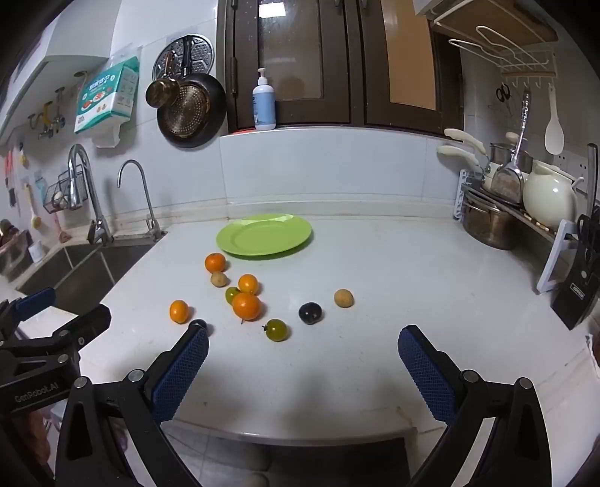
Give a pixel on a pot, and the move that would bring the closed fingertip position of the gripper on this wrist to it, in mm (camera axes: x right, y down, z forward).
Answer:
(487,224), offset (476, -123, 325)

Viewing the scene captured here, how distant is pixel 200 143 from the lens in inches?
21.54

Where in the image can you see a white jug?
(549, 198)

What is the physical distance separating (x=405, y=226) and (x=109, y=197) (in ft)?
3.372

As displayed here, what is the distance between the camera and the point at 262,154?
0.577 metres

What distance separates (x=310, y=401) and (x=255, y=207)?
0.546 meters

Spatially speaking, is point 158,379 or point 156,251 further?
point 156,251

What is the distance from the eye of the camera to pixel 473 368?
208mm

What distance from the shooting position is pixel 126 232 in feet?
2.163

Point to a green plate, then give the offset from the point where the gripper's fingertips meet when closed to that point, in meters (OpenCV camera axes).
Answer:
[264, 235], offset (-0.092, -0.088, 0.406)

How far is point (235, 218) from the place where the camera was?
0.661 metres

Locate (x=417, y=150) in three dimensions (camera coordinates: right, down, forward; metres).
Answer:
(0.322, -0.304, 0.548)

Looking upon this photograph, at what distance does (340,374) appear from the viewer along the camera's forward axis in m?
0.232

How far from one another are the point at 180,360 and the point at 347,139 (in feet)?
2.014

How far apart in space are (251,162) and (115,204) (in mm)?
572

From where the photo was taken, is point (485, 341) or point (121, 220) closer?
point (485, 341)

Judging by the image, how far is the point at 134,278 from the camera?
0.403m

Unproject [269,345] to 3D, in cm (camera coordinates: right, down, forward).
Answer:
(-4.3, 10.9, 27.2)

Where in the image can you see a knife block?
(578,295)

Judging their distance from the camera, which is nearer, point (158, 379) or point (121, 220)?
point (158, 379)

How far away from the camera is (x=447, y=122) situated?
54.2 cm
